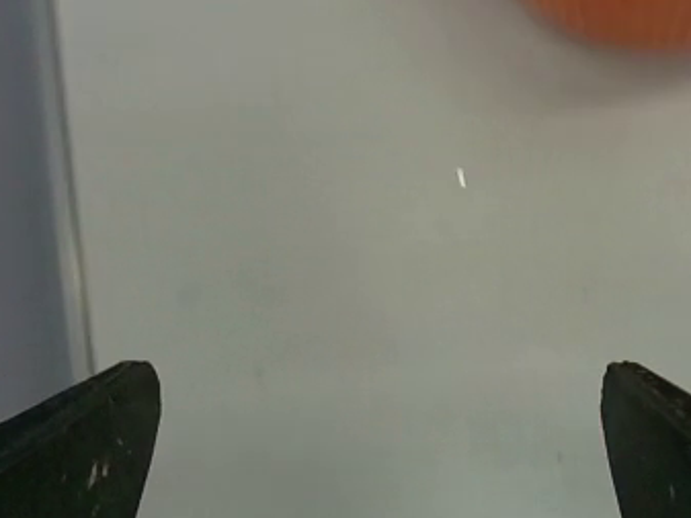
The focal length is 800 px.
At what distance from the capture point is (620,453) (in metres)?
0.131

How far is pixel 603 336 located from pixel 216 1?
228 mm

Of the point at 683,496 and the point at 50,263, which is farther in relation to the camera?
the point at 50,263

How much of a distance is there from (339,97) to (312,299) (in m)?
0.089

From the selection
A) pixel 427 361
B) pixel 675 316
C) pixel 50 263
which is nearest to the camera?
pixel 675 316

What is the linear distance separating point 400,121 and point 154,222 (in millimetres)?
124

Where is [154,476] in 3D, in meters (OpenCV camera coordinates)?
(-0.087, 0.100, 0.372)

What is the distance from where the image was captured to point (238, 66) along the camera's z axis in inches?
14.53

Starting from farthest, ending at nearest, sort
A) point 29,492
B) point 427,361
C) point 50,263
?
point 50,263, point 427,361, point 29,492

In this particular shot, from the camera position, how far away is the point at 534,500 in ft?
1.034

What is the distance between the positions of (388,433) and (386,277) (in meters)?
0.066

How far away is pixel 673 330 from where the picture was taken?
11.87 inches

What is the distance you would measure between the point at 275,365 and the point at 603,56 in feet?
0.621

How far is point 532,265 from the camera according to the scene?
321mm

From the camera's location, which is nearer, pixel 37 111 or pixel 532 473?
pixel 532 473

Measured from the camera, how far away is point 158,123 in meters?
0.381

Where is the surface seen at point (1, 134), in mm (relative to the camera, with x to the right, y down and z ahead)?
(-169, -61, 409)

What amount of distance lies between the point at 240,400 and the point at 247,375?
11mm

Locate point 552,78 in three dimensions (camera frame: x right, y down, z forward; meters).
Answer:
(0.084, -0.073, 0.323)

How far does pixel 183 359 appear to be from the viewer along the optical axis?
370 millimetres

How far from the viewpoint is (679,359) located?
30.0 cm

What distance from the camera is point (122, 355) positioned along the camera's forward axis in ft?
1.251

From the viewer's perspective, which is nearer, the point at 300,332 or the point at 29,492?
the point at 29,492
